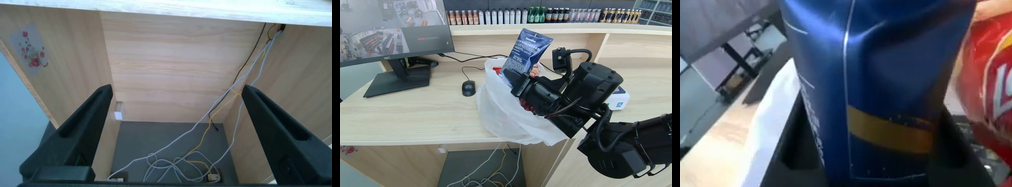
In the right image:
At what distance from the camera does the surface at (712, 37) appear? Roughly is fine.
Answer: Around 0.59 metres
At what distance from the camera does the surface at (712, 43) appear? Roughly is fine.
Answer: Around 0.61 metres
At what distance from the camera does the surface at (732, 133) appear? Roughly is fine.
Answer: Around 0.55 metres
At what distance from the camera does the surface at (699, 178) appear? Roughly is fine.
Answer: Around 0.51 metres
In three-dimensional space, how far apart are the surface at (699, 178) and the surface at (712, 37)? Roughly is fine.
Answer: Around 0.24 metres
